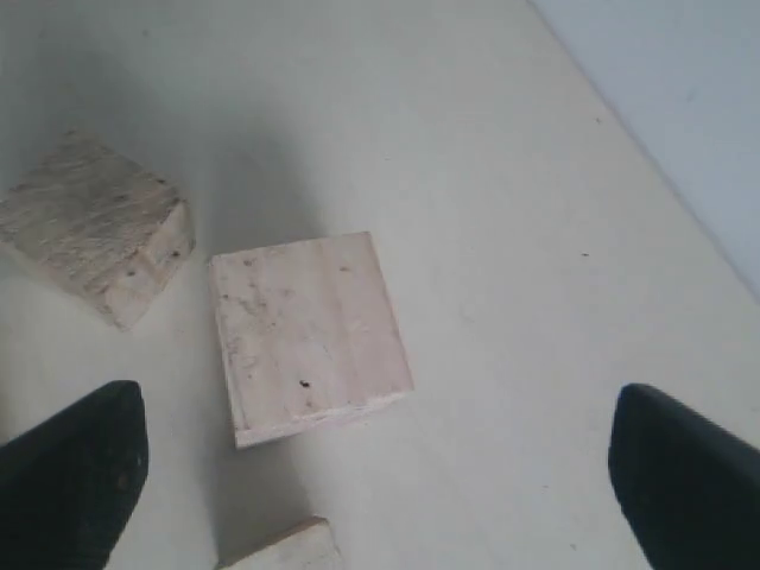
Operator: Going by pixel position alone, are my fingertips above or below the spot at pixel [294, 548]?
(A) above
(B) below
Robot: A
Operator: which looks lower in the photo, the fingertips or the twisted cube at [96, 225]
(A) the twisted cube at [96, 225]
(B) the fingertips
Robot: B
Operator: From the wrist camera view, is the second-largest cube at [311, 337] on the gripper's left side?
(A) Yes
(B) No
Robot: A
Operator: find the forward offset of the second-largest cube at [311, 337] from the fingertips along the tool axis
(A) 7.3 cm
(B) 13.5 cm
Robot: A
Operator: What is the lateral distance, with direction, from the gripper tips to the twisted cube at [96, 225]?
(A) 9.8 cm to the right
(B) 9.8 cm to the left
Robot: B
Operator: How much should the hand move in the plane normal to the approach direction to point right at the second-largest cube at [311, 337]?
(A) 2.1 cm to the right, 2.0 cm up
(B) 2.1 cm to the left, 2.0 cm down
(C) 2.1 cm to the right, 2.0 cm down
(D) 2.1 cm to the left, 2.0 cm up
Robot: B
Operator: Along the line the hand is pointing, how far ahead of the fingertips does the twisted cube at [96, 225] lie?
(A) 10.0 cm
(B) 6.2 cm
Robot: A
